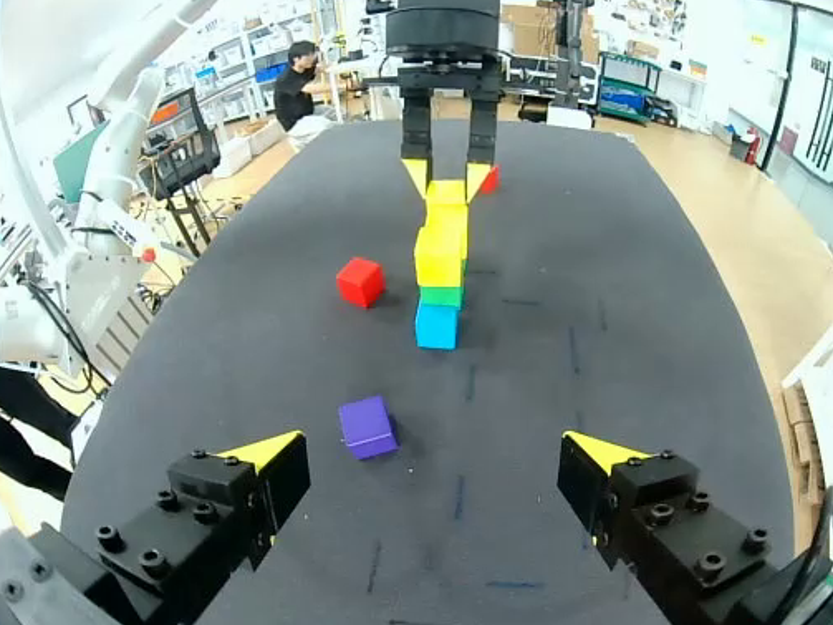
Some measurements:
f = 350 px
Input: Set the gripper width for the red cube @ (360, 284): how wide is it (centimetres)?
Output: 4.0
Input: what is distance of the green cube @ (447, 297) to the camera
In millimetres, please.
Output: 260
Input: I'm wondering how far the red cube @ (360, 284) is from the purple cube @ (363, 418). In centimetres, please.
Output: 12.7
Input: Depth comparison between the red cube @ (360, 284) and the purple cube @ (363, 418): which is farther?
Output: red cube
